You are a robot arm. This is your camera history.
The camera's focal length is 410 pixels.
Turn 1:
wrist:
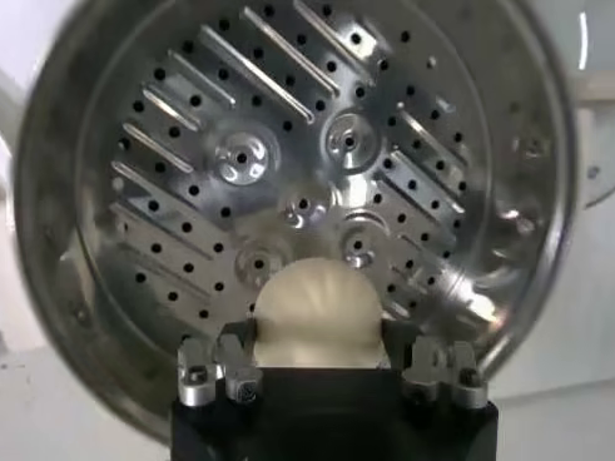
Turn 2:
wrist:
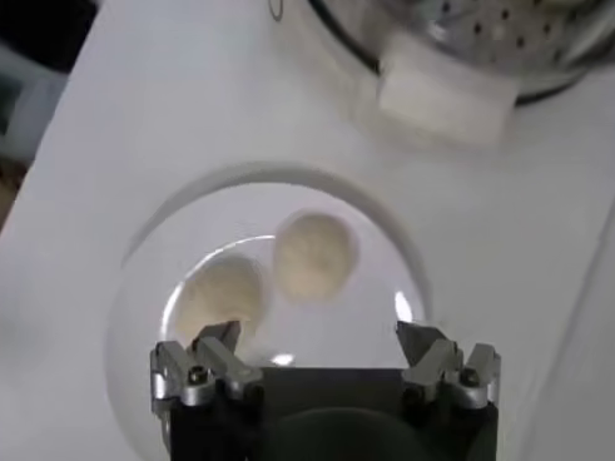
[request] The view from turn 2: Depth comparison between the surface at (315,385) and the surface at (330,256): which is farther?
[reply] The surface at (330,256)
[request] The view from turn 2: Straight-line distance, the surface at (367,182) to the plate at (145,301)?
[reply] 235mm
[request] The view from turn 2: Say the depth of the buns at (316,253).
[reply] 387mm
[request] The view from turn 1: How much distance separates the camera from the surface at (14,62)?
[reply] 328mm
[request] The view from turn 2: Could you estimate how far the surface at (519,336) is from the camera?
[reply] 423mm
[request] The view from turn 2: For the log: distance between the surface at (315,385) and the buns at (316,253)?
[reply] 235mm
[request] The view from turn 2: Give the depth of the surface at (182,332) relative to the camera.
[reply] 372mm
